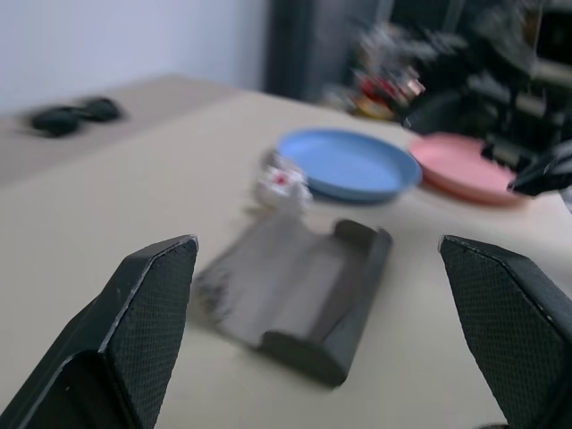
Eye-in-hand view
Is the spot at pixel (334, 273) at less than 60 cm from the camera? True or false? True
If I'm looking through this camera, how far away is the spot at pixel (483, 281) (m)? Roughly 0.081 m
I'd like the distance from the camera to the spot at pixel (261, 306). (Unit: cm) Roughly 26.8 cm
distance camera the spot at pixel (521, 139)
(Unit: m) Roughly 0.254 m
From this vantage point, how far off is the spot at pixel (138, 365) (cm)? Roughly 6.6 cm
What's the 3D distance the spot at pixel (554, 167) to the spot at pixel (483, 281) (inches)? Roughly 6.1 in
